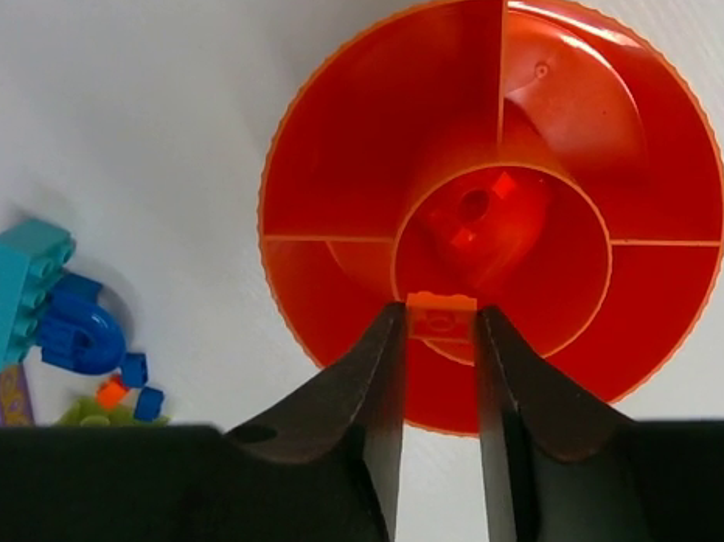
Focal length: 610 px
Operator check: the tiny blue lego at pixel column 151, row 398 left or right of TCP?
left
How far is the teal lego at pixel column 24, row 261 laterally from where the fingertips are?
181 mm to the left
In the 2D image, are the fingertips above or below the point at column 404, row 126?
below
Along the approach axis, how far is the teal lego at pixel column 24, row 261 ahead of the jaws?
about 79 mm
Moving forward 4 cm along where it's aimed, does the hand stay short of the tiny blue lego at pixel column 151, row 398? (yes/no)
yes
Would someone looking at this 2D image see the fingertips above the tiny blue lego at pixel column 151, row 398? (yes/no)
yes
